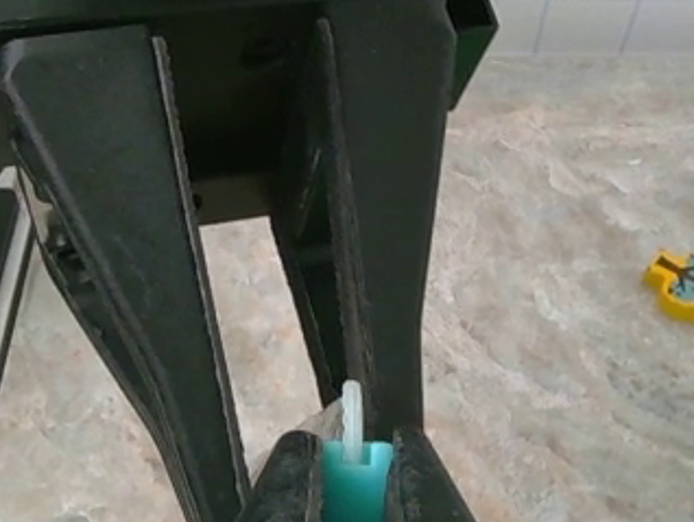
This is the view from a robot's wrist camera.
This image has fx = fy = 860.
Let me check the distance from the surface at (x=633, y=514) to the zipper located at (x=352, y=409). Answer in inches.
About 16.5 inches
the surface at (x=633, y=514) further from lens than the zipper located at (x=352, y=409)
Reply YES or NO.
YES
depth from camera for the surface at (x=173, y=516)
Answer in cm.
About 45.5 centimeters
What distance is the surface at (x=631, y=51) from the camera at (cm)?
About 79.9 centimeters
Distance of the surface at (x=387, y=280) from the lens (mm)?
About 118 millimeters
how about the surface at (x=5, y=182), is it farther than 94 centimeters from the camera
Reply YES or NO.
NO
